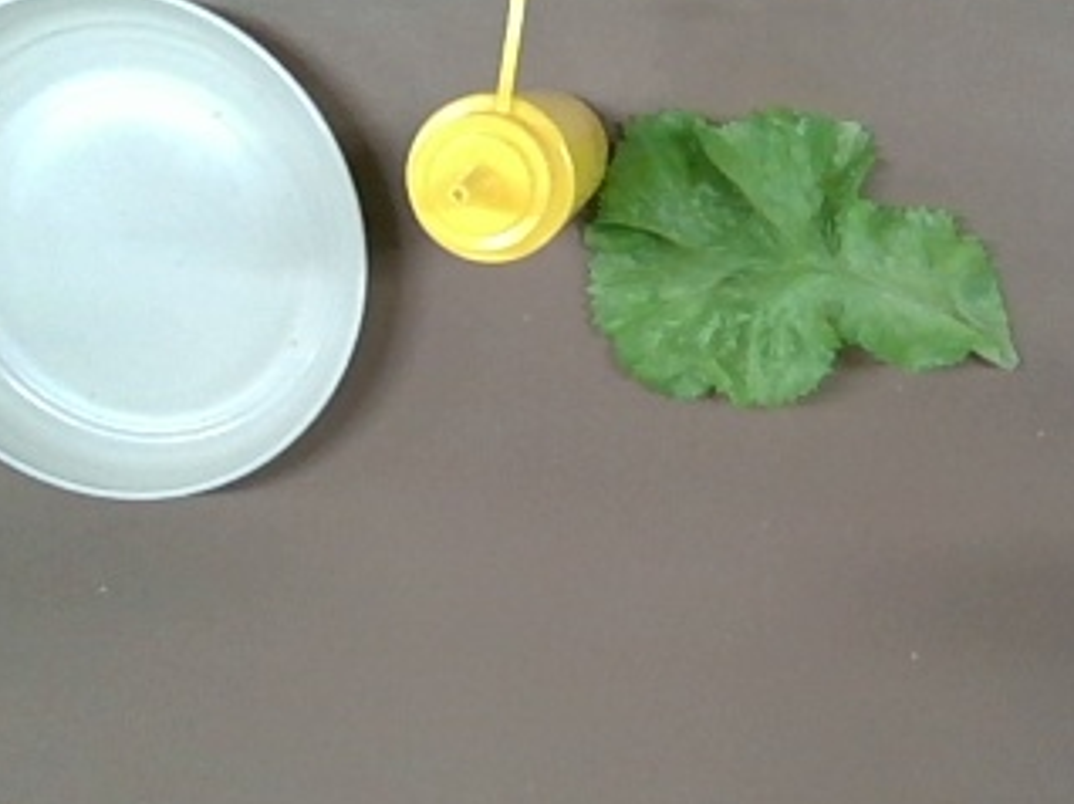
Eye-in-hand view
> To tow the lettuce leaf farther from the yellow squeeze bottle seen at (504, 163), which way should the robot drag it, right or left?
Right.
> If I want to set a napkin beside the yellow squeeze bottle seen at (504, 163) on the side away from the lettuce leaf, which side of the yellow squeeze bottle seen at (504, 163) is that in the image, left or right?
Left.
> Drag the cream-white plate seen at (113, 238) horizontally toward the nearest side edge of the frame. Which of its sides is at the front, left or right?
Left.
